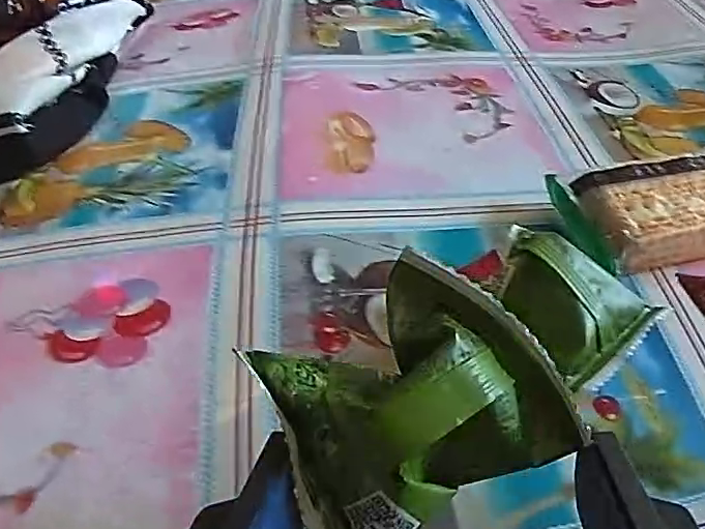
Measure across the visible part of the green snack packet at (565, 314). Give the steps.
Actual size ≈ 4.2 cm
Edge pixels: (506, 272), (622, 356)
Apparent size = √((622 − 506)² + (356 − 272)²) = 143 px
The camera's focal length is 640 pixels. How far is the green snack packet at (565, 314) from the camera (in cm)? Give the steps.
Depth = focal length × actual size ÷ apparent size = 640 × 4.2 ÷ 143 = 18.8 cm
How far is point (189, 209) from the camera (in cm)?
24.3
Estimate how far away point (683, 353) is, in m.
0.20
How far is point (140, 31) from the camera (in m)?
0.39
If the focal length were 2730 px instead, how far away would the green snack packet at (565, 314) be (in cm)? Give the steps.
Depth = focal length × actual size ÷ apparent size = 2730 × 4.2 ÷ 143 = 80.2 cm
